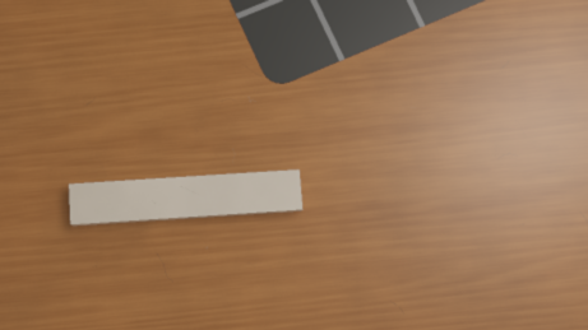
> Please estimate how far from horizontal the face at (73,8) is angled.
~0 degrees
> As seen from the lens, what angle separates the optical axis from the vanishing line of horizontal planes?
~75 degrees
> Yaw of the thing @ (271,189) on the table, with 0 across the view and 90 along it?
~5 degrees
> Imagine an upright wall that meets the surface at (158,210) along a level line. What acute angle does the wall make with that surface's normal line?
~0 degrees
